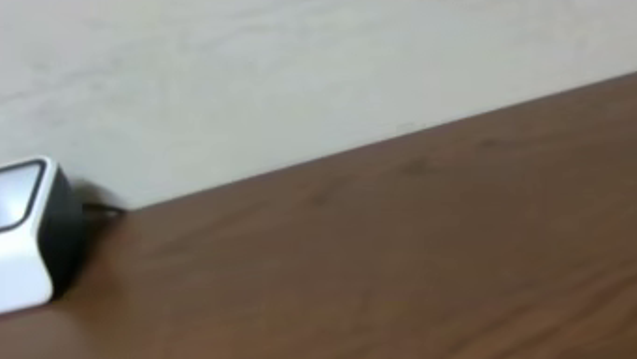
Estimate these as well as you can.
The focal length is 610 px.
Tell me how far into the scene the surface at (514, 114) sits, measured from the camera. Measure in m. I'd estimate 0.578 m.
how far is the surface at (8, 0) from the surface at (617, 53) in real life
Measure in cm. Close to 56.0 cm.
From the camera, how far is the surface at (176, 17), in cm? About 55.6 cm from the camera.
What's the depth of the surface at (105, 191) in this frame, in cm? Looks like 62.3 cm.
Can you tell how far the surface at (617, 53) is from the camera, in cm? That's 58.6 cm.
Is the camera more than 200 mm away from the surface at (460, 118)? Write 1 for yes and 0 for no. 1
